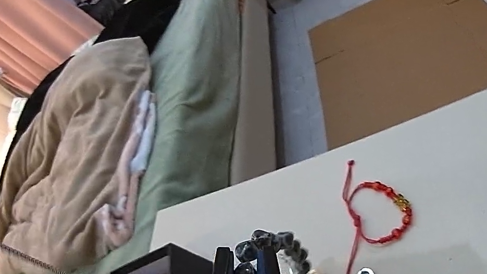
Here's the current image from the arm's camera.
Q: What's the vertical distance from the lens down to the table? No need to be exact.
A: 0.22 m
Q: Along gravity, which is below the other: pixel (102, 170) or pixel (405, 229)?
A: pixel (405, 229)
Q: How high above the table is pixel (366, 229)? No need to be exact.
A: 0.00 m
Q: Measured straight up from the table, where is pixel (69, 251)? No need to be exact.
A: 0.05 m
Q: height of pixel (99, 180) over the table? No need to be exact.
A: 0.04 m
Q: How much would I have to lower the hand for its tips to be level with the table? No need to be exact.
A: 0.12 m
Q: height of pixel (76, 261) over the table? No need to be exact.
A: 0.04 m
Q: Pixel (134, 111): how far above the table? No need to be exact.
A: 0.03 m
